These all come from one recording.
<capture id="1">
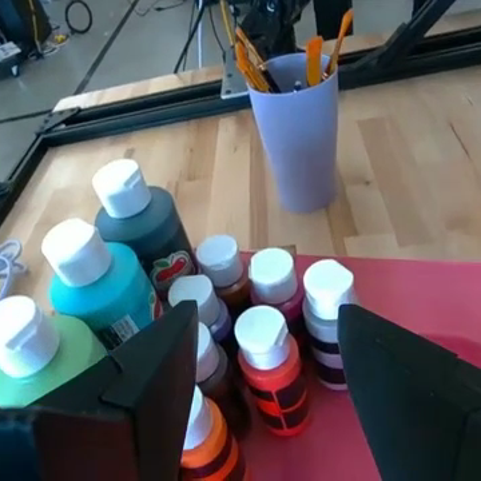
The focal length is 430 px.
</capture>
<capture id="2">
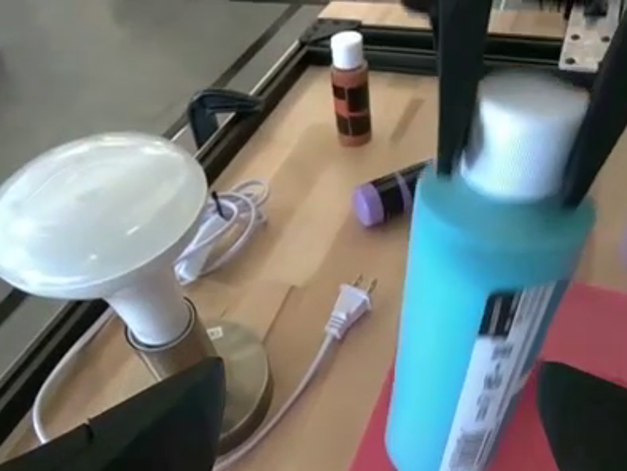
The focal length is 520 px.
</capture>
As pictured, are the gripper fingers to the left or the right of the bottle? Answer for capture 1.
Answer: right
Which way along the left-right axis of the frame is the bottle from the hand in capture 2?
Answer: right
